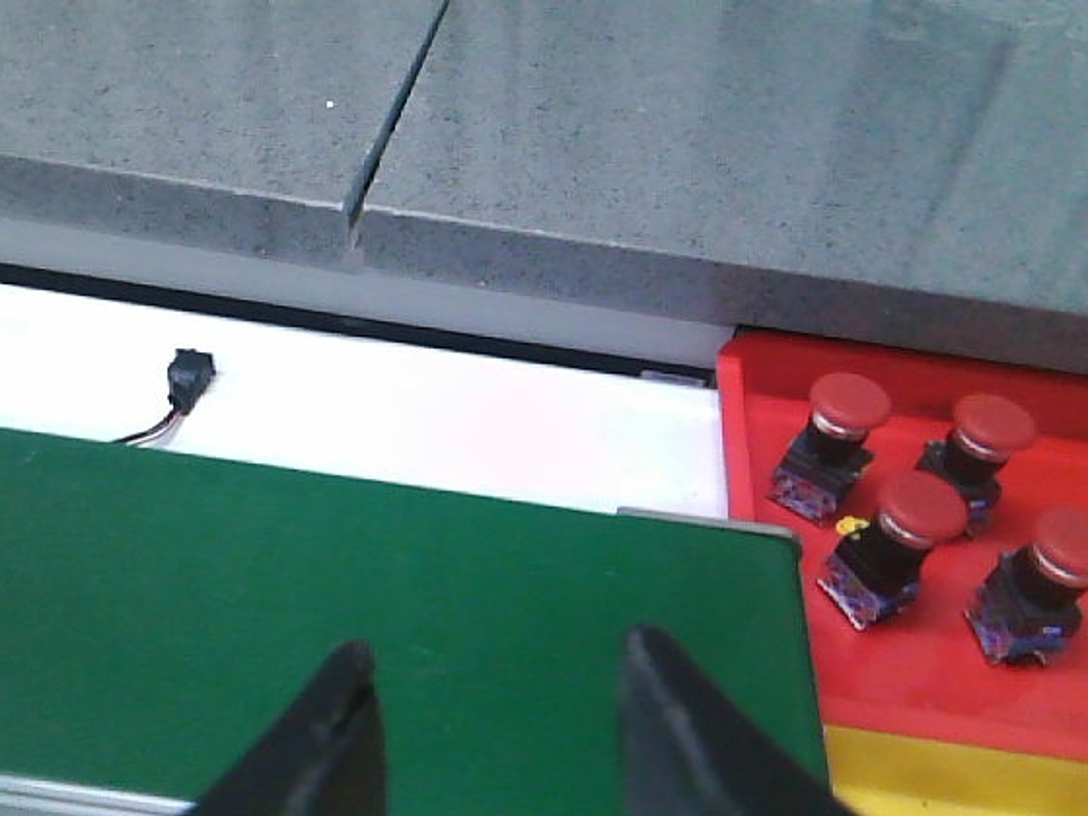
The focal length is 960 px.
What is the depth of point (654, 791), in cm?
8.5
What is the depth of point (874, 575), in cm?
44.1
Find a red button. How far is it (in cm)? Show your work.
Pixel: (849, 400)
Edge pixels: (813, 387), (887, 416)
Span in pixels = sqrt((887 - 813)**2 + (416 - 387)**2) = 79 px
Real span ~ 3.6 cm
Distance = focal length * real span / span in pixels = 960 * 3.6 / 79 = 43.7 cm
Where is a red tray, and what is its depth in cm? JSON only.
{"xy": [913, 676], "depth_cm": 44.3}
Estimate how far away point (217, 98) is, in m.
0.584
